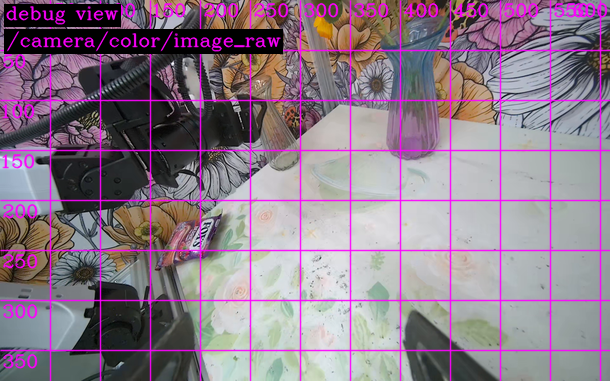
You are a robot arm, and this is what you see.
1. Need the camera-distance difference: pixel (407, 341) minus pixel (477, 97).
-38.2 cm
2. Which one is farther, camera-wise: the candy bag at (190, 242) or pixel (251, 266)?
The candy bag at (190, 242)
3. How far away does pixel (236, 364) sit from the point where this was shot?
33.0 cm
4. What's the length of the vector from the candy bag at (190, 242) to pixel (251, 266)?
18.1 cm
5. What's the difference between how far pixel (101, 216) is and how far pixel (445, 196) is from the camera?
14.2 cm
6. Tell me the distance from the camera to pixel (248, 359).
32.8 cm
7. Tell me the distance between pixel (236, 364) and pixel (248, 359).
2.2 cm
